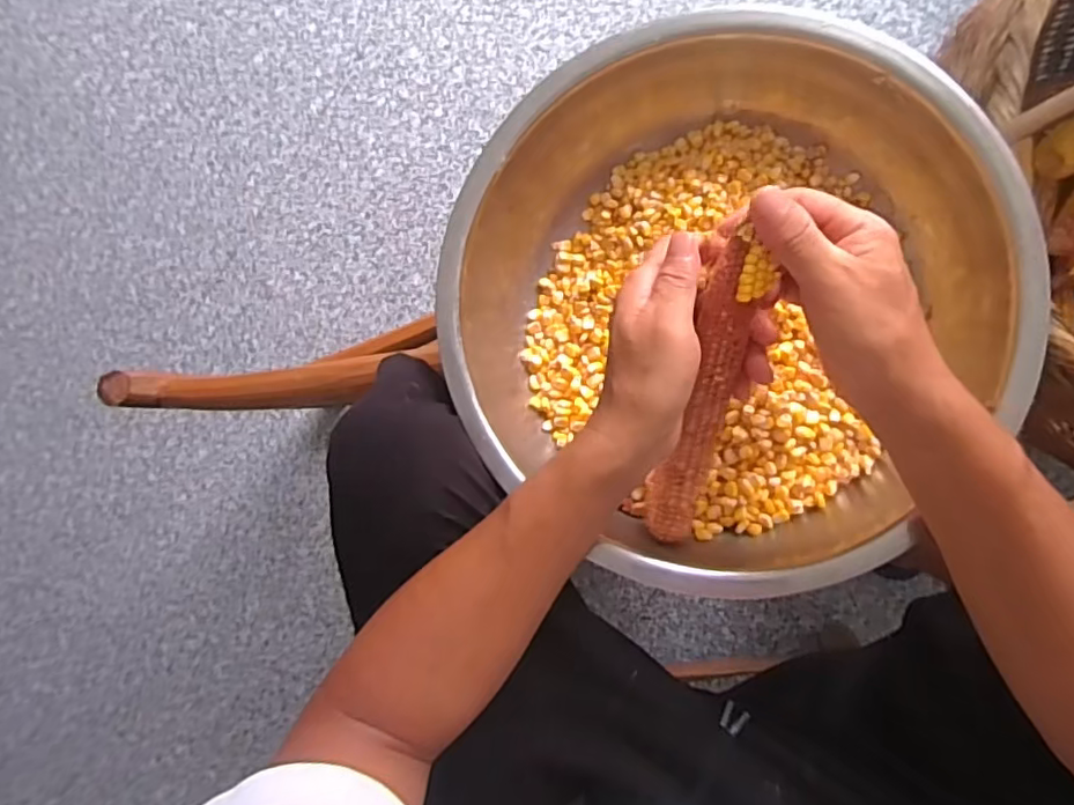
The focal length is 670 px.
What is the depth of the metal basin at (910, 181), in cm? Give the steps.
Endpoints: (436, 304), (1050, 304)
Actual size ≈ 42.2 cm
Size in pixels = 1050 - 436 = 614 px
Depth = focal length * actual size / size in pixels = 670 * 42.2 / 614 = 46.0 cm
